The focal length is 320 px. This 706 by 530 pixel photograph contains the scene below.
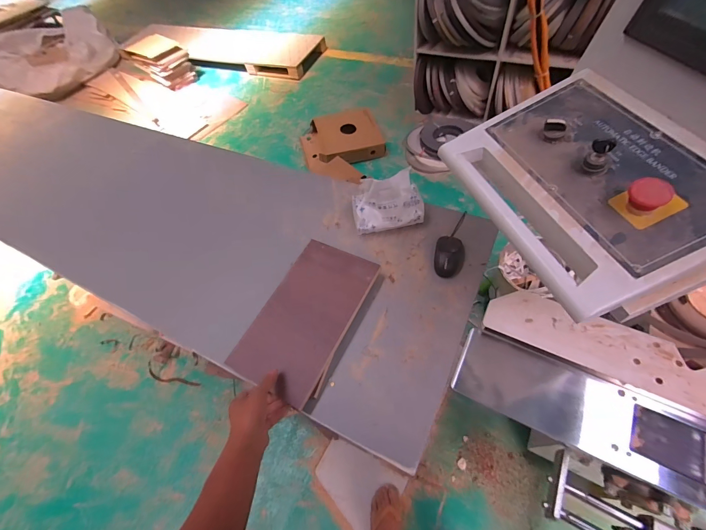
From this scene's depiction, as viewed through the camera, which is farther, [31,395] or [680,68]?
[31,395]

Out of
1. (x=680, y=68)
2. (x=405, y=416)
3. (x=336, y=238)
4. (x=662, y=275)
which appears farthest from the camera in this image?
(x=336, y=238)

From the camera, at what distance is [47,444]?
1.50 meters

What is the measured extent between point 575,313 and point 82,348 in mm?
2214

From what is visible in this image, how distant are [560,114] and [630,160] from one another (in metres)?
0.12

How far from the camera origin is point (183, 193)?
1.04 meters

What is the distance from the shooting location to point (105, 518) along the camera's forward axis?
1364 millimetres

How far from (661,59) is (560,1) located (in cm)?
166.7

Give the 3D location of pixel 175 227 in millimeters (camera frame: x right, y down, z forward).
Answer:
(-548, -115, 1005)

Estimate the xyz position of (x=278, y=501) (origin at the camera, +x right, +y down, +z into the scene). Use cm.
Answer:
(-30.0, 95.8, 131.7)

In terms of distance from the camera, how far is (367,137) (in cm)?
221.5

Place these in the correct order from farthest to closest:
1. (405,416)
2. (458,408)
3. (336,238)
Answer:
(458,408) > (336,238) > (405,416)

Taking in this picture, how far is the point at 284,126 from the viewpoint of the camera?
248.5 centimetres

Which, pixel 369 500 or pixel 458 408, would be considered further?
pixel 458 408

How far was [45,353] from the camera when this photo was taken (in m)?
1.75

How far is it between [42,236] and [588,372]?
1.47 m

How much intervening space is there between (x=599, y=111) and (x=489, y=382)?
0.66m

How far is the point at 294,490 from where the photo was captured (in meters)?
1.32

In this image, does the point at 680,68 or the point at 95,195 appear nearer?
the point at 680,68

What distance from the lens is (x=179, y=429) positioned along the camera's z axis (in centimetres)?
148.9

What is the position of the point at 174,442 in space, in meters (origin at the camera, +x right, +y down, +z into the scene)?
(-0.805, 0.799, 1.471)

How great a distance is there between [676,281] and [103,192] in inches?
53.27

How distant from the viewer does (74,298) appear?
1.90 m
